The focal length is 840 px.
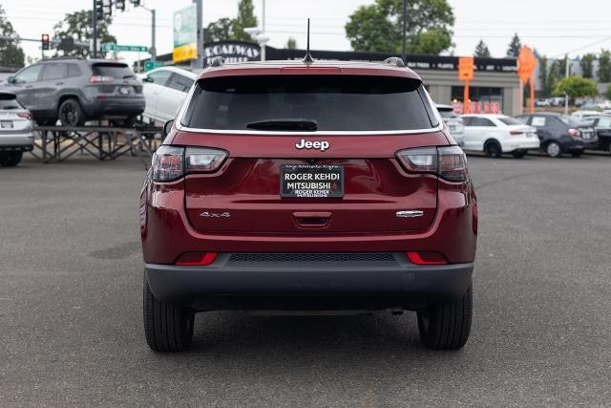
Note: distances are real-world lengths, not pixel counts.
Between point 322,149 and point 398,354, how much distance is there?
150 centimetres

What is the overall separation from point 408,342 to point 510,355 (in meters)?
0.66

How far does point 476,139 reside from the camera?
94.1 feet

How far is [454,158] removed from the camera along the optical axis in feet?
14.9

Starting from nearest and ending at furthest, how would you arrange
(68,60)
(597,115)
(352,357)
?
(352,357), (68,60), (597,115)

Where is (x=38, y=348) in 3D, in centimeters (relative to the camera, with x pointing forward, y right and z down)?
(524, -166, 89)

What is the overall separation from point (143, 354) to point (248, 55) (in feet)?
161

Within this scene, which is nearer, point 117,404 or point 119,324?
point 117,404

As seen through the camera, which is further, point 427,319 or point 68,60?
point 68,60

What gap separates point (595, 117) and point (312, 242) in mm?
27772

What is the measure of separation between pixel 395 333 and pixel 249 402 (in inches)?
65.7

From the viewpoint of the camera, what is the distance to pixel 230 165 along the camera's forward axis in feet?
14.4

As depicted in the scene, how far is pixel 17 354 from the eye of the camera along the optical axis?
5.12 m

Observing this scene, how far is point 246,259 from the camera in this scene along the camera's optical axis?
14.4 ft

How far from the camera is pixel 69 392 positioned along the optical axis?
441cm

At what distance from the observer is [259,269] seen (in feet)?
14.2

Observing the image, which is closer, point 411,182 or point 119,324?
point 411,182

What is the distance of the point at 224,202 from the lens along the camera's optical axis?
439 cm

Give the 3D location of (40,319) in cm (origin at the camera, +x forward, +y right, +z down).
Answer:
(598, -187, 82)

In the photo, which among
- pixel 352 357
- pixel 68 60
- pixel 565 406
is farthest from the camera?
pixel 68 60

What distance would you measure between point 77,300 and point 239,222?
273cm

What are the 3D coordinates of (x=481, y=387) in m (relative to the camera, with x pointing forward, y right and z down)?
(4.50, 0.94, 0.98)

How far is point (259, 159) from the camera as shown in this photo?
439 cm
